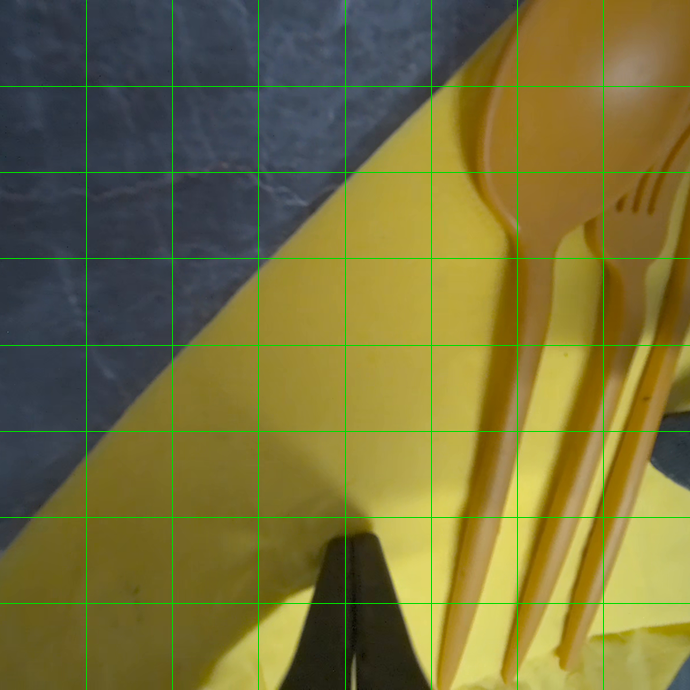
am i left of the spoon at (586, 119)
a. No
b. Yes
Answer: b
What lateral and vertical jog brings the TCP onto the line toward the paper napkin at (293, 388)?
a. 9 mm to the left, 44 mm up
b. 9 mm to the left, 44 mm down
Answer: a
